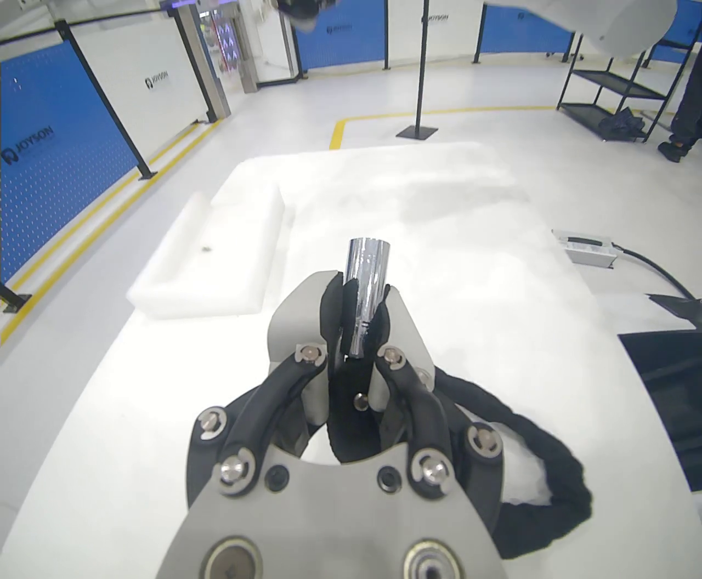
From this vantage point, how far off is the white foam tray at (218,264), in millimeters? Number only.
383
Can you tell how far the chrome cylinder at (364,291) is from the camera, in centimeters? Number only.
11.0
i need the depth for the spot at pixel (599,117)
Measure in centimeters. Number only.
201.8
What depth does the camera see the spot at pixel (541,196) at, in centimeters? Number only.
149.8
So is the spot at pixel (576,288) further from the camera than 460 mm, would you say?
No
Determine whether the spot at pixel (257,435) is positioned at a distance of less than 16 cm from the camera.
Yes
